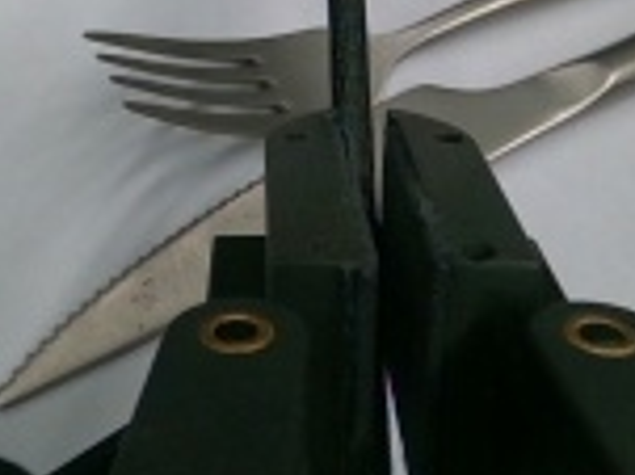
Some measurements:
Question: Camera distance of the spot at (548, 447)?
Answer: 7.1 centimeters

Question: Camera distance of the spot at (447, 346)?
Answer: 7.9 centimeters

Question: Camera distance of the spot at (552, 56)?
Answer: 19.2 centimeters

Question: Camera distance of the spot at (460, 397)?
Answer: 8.1 centimeters

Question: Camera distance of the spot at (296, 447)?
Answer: 6.1 centimeters

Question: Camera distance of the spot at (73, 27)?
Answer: 17.8 centimeters

